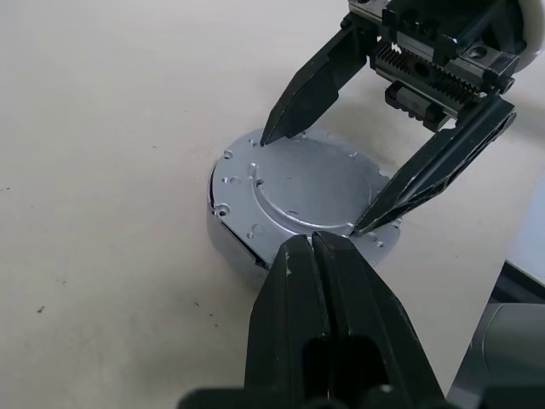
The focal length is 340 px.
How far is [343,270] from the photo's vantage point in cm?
7.2

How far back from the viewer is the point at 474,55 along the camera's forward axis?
4.66 inches

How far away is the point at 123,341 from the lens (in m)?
0.126

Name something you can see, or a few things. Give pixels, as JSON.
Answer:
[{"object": "motor housing", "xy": [222, 246]}]

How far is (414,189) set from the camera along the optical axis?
11.8cm

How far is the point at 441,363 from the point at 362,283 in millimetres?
101

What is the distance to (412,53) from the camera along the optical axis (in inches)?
5.31

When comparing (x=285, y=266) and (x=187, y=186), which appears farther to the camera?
(x=187, y=186)

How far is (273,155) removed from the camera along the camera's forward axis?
151mm

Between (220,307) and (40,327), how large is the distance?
0.219 feet

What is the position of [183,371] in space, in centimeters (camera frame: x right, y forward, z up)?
(-3.3, 12.3, -6.1)

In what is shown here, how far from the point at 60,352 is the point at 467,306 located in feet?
0.574

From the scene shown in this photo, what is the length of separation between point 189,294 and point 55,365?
51mm

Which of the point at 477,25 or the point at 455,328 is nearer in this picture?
the point at 477,25

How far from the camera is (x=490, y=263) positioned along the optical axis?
0.181 meters

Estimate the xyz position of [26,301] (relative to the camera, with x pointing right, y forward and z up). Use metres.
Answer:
(-0.095, 0.129, -0.037)

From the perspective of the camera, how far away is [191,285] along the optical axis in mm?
143

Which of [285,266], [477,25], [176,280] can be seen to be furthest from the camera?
[176,280]
